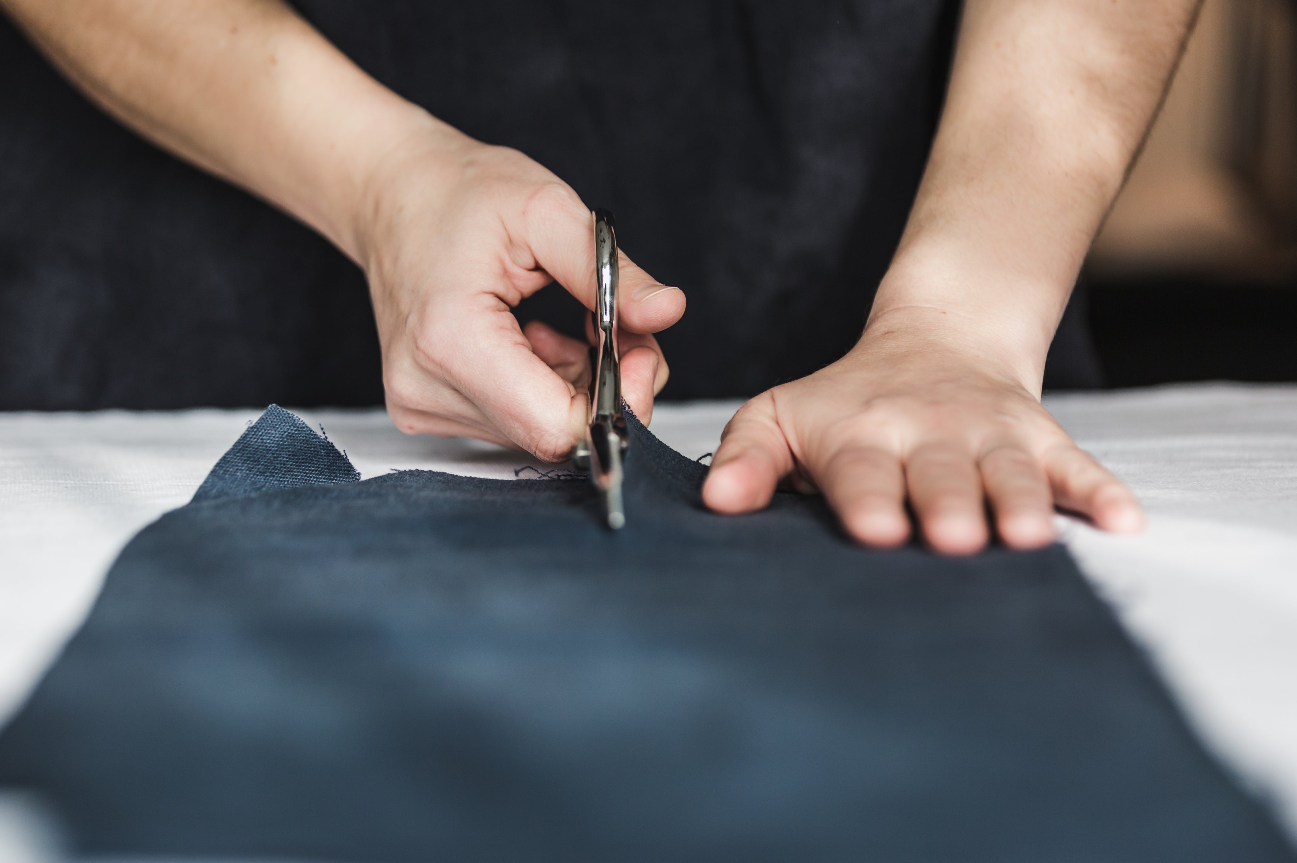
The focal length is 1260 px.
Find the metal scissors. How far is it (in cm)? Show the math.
Position in the image: (606, 382)
Endpoints: (606, 210), (611, 527)
Apparent size = √((611 - 606)² + (527 - 210)²) = 317 px
Actual size ≈ 10.5 cm
Distance = focal length × actual size / apparent size = 1260 × 10.5 / 317 = 41.7 cm
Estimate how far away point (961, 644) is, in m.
0.294
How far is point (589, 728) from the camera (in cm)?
27.3
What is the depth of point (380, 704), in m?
0.280
